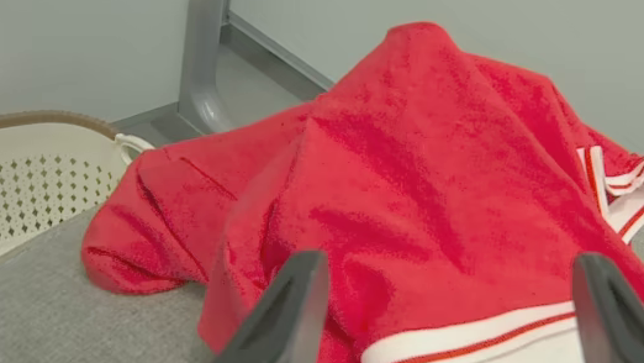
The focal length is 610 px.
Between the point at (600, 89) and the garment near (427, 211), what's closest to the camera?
the garment near (427, 211)
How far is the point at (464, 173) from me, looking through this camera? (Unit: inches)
9.7 inches
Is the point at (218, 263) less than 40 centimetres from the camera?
yes
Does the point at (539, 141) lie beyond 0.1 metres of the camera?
yes
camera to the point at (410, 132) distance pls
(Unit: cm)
24.4 centimetres
